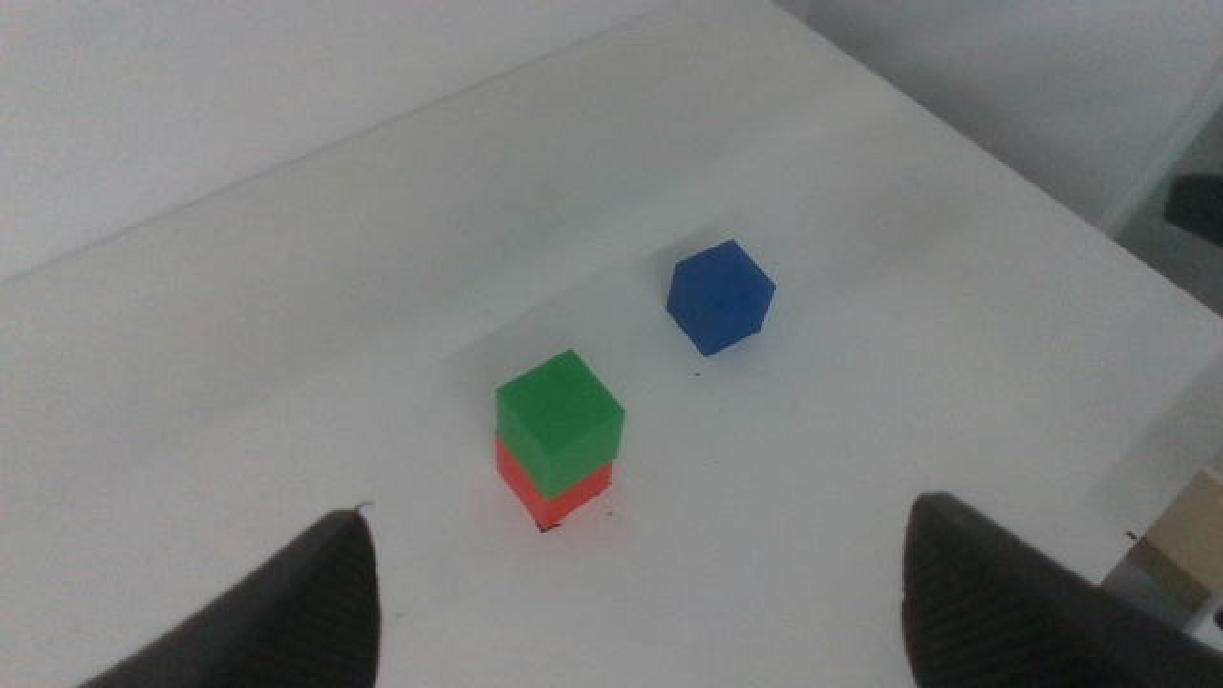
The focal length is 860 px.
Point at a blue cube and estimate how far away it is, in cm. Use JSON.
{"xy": [719, 297], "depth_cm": 56.6}
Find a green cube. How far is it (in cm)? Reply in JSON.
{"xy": [558, 409], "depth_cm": 45.3}
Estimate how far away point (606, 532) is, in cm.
51.9
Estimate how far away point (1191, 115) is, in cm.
73.0
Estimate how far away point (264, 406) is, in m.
0.559
